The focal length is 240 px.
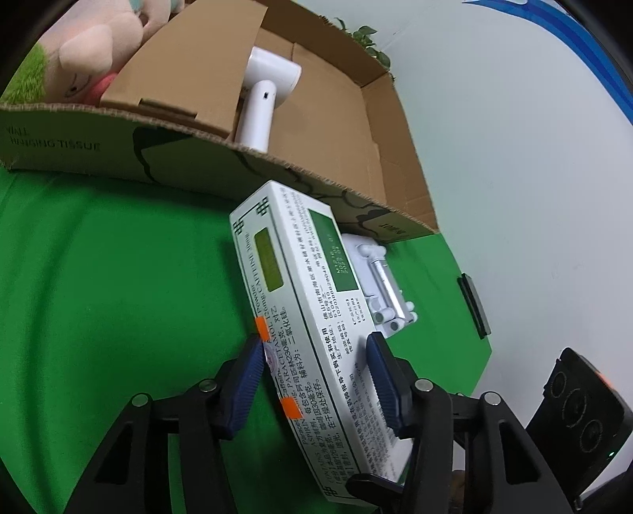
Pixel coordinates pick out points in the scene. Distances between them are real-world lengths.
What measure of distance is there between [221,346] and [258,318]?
2.9cm

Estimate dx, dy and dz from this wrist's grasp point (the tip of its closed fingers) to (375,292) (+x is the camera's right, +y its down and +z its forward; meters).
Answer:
(0.055, -0.013, 0.087)

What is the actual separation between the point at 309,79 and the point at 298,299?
344 mm

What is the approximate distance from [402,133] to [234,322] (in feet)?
1.145

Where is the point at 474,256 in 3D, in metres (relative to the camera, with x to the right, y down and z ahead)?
(0.463, -0.037, 0.591)

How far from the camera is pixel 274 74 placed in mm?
170

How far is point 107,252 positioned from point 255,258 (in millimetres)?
89

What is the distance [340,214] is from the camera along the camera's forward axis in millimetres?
214

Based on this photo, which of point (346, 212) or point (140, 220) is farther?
point (346, 212)

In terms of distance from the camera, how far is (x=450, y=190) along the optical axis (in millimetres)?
645

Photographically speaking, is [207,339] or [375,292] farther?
[375,292]

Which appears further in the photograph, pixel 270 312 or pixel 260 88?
pixel 260 88

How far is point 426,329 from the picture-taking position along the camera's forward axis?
0.970 feet

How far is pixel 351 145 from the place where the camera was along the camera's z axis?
30.4 centimetres

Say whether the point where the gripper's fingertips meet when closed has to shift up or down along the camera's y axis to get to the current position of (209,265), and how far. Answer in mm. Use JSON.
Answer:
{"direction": "up", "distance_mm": 37}

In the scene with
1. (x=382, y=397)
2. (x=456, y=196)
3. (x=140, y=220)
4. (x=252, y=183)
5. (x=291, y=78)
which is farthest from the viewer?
(x=456, y=196)

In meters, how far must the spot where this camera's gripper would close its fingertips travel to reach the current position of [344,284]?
0.031

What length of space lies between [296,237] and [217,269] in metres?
0.059

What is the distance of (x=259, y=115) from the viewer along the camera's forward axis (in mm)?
168

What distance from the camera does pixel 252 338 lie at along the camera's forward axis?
4.43 inches

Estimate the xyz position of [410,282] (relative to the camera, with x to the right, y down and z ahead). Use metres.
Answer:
(0.133, 0.018, 0.319)

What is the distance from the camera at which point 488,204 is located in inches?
21.86

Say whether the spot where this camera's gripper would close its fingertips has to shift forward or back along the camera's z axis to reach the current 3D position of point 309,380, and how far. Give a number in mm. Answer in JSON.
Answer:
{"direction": "back", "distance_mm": 24}

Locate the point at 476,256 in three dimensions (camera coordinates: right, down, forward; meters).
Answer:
(0.466, -0.036, 0.589)

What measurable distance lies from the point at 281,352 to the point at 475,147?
31.86 inches

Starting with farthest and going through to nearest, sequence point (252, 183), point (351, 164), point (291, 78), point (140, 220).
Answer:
point (351, 164)
point (291, 78)
point (252, 183)
point (140, 220)

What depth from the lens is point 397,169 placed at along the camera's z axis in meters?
0.320
